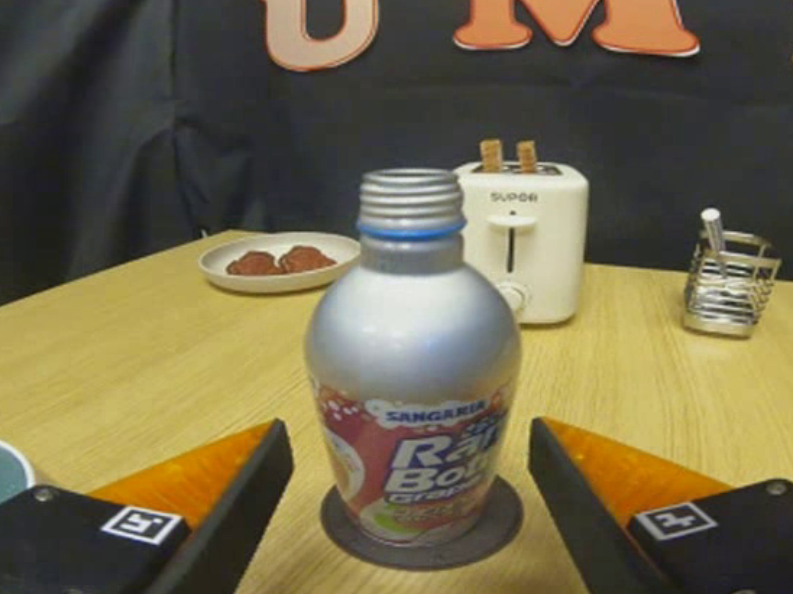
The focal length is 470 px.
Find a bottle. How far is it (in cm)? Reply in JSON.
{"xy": [413, 367], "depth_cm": 12.6}
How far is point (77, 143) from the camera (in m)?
0.757
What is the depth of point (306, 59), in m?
0.821
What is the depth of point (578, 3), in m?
0.571
